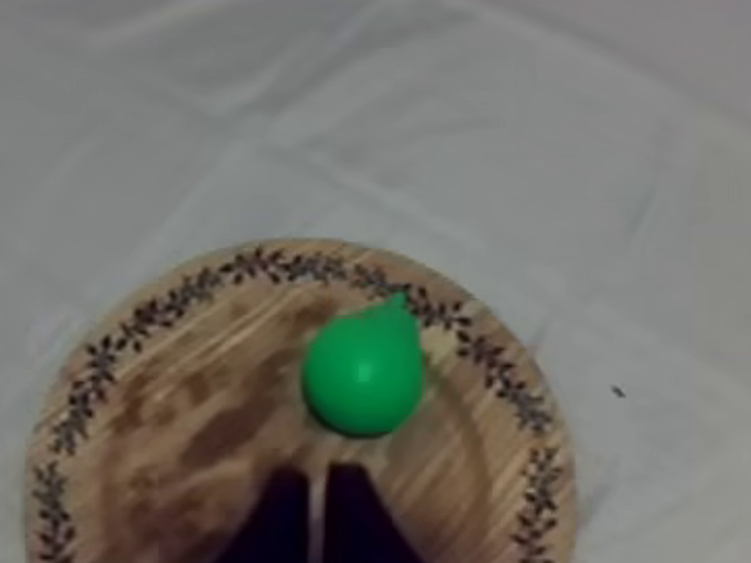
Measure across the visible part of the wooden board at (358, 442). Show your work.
Real size: about 30.5 cm
Opposite edges: (30, 452), (566, 437)
Size in pixels = sqrt((566 - 30)^2 + (452 - 437)^2) = 536 px
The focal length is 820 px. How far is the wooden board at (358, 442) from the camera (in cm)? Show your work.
Depth = focal length * real size / size in pixels = 820 * 30.5 / 536 = 46.7 cm
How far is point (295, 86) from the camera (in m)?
0.564
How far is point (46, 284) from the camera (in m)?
0.496
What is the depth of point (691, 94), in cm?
56.6
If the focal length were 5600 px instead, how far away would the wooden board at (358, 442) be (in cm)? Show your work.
Depth = focal length * real size / size in pixels = 5600 * 30.5 / 536 = 318.7 cm
